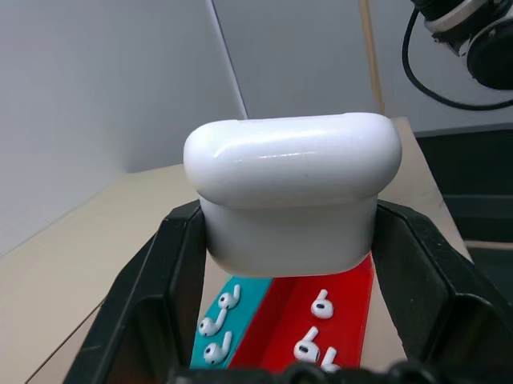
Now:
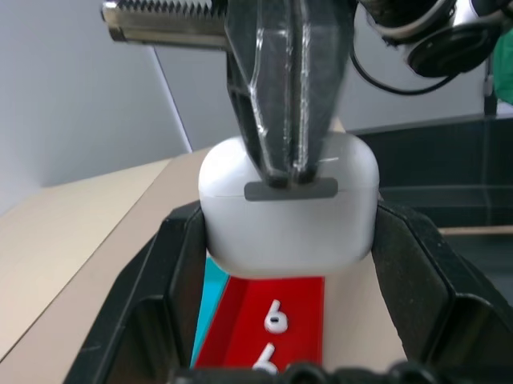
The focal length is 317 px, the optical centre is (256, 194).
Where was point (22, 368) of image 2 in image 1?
hidden
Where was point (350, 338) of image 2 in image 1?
hidden
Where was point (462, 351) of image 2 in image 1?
on the gripper
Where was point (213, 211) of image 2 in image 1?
moved
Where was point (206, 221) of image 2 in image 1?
on the gripper
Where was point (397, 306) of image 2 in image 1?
on the gripper
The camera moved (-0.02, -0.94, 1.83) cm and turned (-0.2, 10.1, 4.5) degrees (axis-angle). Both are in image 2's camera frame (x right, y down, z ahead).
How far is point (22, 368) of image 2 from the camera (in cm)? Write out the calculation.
Same point in image 1: hidden, so can't triangulate
Depth ≈ 27.2 cm
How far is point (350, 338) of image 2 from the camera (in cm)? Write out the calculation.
Same point in image 1: hidden, so can't triangulate
Depth ≈ 21.4 cm
